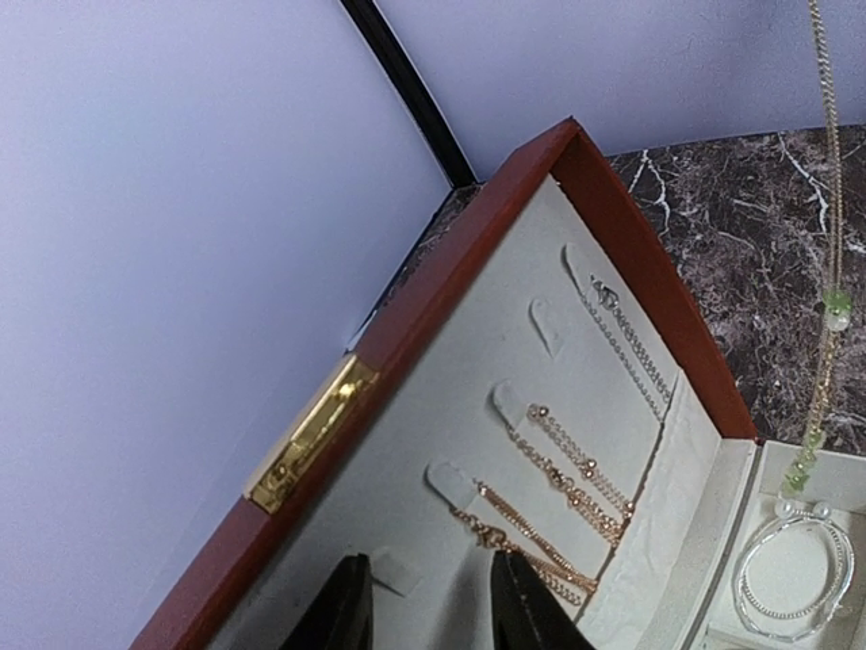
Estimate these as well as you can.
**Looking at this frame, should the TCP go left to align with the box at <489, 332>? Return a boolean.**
False

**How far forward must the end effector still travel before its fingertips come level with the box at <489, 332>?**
Approx. 4.4 centimetres

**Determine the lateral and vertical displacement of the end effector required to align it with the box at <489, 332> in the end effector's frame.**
1.4 centimetres to the right; 3.8 centimetres up

